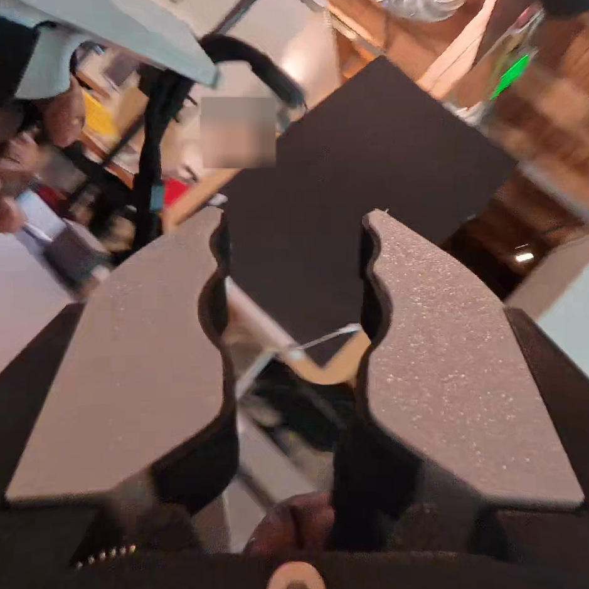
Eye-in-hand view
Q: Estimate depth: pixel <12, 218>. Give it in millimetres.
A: 194 millimetres
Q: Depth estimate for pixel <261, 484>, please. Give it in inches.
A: 27.1 inches
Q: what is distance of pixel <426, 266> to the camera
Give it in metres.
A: 0.104 metres
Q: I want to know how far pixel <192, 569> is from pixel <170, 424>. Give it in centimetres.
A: 2.2 centimetres
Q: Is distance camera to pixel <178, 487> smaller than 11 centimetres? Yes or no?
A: Yes
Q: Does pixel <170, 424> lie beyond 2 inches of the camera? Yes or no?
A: Yes
